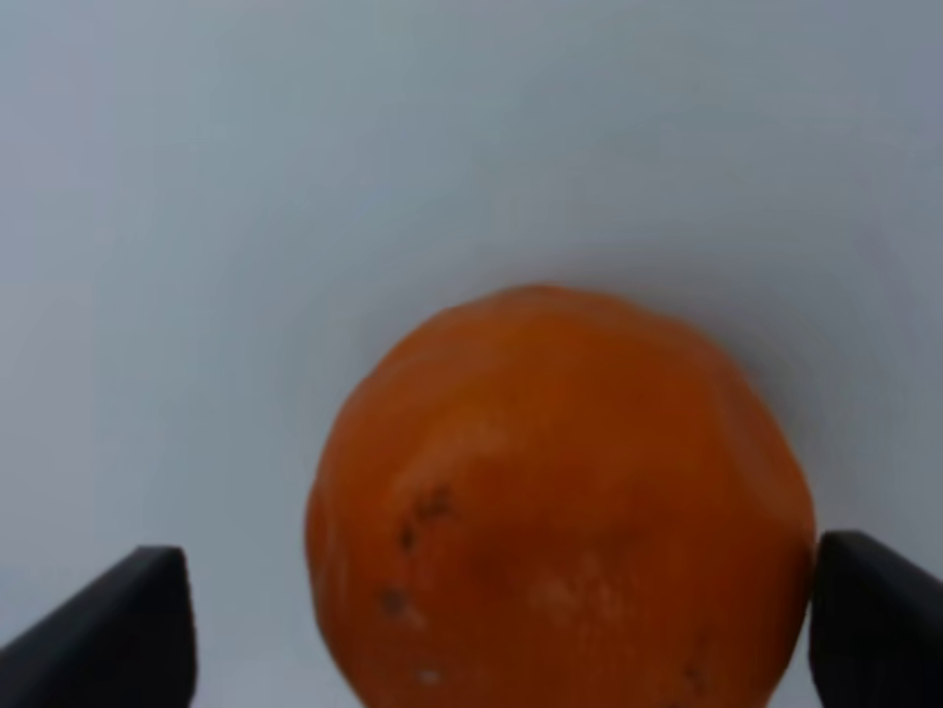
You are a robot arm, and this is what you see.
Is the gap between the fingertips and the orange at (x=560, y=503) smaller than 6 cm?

yep

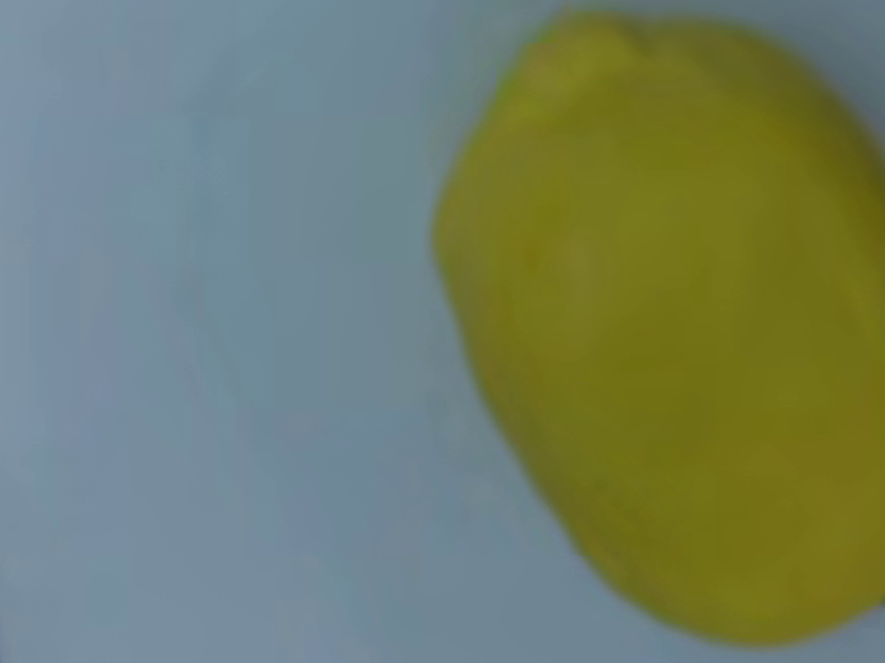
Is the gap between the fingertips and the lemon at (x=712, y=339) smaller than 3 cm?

nope

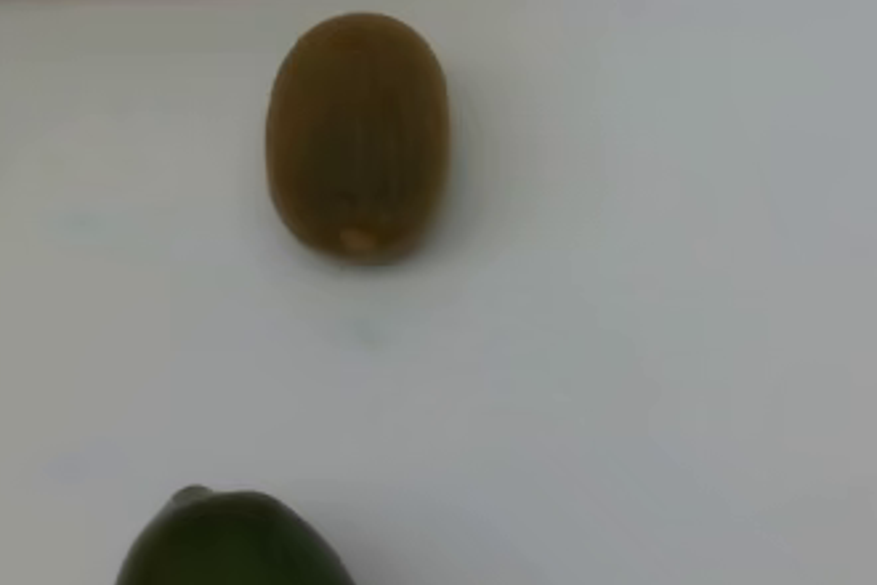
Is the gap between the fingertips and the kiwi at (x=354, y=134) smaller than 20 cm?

nope

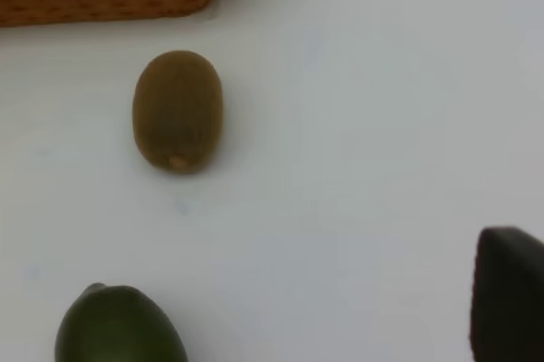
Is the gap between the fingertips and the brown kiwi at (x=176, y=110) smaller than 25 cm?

nope

